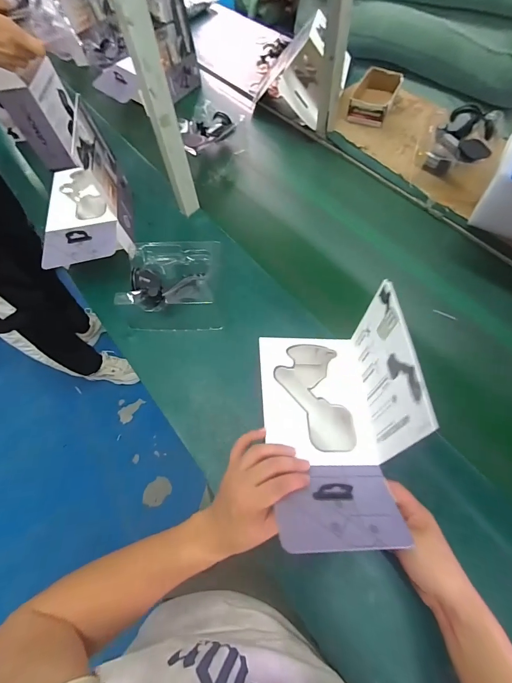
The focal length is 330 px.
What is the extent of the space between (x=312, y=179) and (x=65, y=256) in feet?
2.454

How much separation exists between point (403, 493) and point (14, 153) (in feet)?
4.318

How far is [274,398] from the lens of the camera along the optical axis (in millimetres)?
471

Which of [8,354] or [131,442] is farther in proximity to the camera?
[8,354]

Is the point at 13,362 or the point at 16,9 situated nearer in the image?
the point at 16,9

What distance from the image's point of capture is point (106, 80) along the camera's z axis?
3.249 feet

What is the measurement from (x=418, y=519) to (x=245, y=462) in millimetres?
231

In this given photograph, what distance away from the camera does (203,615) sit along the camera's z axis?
18.16 inches

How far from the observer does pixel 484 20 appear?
1327 millimetres

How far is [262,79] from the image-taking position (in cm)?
108.7

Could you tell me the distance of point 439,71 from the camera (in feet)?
4.533

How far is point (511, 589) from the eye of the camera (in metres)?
0.448

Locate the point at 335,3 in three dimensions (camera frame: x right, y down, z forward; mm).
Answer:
(164, -695, 685)

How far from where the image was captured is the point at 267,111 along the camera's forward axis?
1.045 metres

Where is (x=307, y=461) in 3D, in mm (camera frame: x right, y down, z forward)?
(64, 150, 416)

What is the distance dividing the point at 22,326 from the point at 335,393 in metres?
0.941

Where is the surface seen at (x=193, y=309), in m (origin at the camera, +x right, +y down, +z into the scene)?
(-0.130, -0.067, 0.687)

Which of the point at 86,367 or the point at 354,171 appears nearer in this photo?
the point at 354,171

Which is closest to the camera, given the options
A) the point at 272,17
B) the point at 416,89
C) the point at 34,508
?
the point at 34,508

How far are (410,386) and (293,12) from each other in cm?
265.3

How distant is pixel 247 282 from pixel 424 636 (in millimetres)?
630

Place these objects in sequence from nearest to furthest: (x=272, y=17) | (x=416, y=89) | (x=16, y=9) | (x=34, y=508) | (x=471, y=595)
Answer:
(x=471, y=595) → (x=16, y=9) → (x=34, y=508) → (x=416, y=89) → (x=272, y=17)

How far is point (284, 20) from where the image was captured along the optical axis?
2084mm
